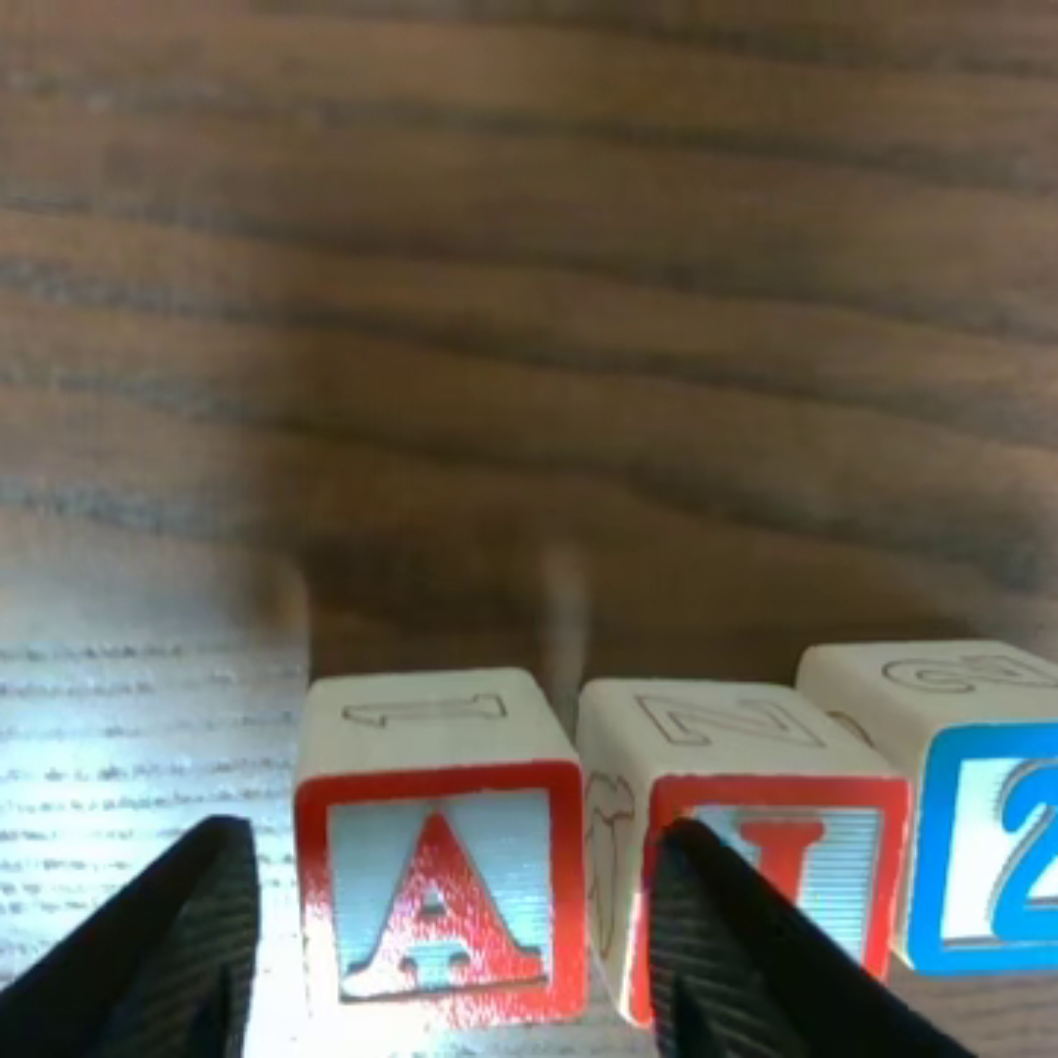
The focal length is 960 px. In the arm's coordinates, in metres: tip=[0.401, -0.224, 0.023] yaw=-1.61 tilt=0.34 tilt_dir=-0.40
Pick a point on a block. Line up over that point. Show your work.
Block: at (442, 768)
Going straight down, the gripper lands at: (435, 868)
Error right in the image ≈ 0.000 m
Error up in the image ≈ 0.013 m
Image right, in the arm's axes = (cos(yaw), sin(yaw)) = (cos(-1.61), sin(-1.61)) = (-0.039, -0.999)
Image up, in the arm's axes = (-sin(yaw), cos(yaw)) = (0.999, -0.039)
Move = error right × image right + error up × image up = 0.000 × (-0.039, -0.999) + 0.013 × (0.999, -0.039) = (0.013, -0.001) m
Goal = tip + move = (0.401, -0.224) + (0.013, -0.001) = (0.414, -0.225) m
Distance to move = √(0.013² + (-0.001)²) = 0.013 m
Lined up before moving (within 0.02 m)? 0.013 < 0.02, so yes
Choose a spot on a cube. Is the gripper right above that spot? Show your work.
Cube: at (727, 753)
Going straight down, the gripper lands at: (435, 868)
Error right in the image ≈ 0.033 m
Error up in the image ≈ 0.009 m
Image right, in the arm's axes = (cos(yaw), sin(yaw)) = (cos(-1.61), sin(-1.61)) = (-0.039, -0.999)
Image up, in the arm's axes = (-sin(yaw), cos(yaw)) = (0.999, -0.039)
Move = error right × image right + error up × image up = 0.033 × (-0.039, -0.999) + 0.009 × (0.999, -0.039) = (0.008, -0.033) m
Goal = tip + move = (0.401, -0.224) + (0.008, -0.033) = (0.409, -0.257) m
Distance to move = √(0.008² + (-0.033)²) = 0.034 m
Lined up (within 0.02 m)? 0.034 ≥ 0.02, so no
